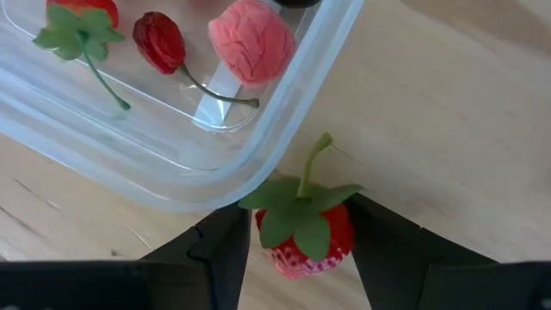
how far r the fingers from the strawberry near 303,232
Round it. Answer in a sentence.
The Euclidean distance from the gripper fingertips to the strawberry near 303,232 is 2 centimeters.
